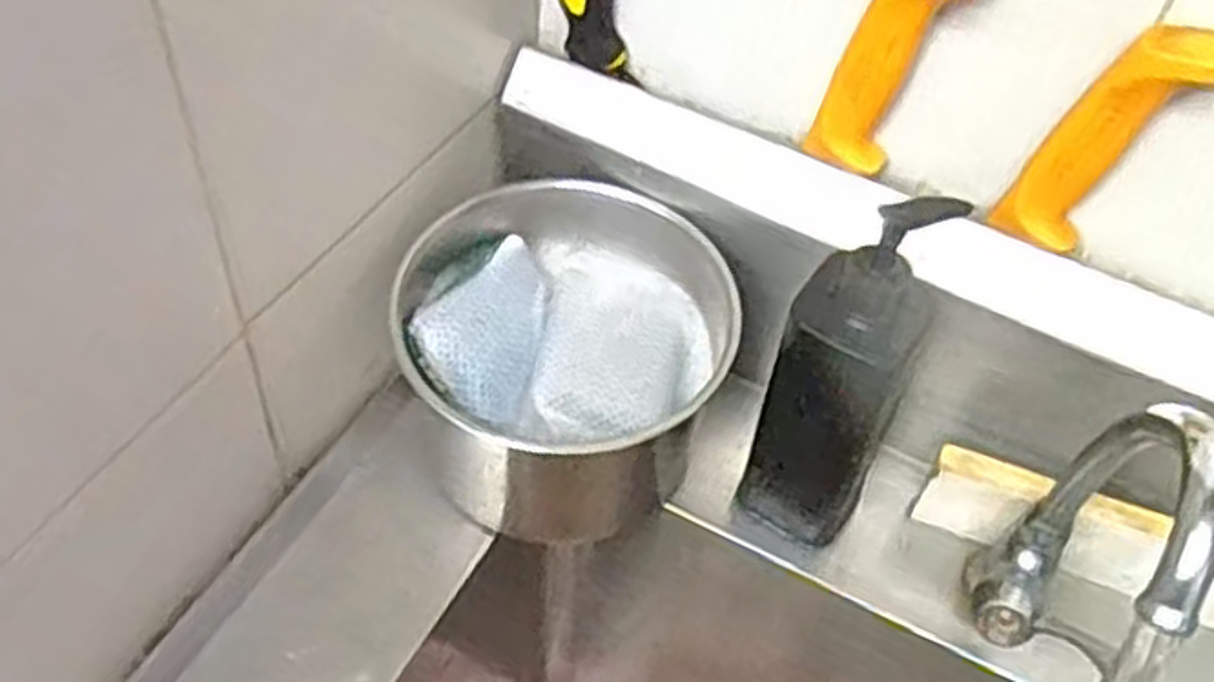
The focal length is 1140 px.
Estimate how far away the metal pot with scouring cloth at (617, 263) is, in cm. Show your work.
Edge pixels: (565, 179), (565, 543)
Physical span ≈ 20.2 cm
Apparent span = 543 - 179 = 364 px
Distance = focal length × physical span / apparent span = 1140 × 20.2 / 364 = 63.3 cm
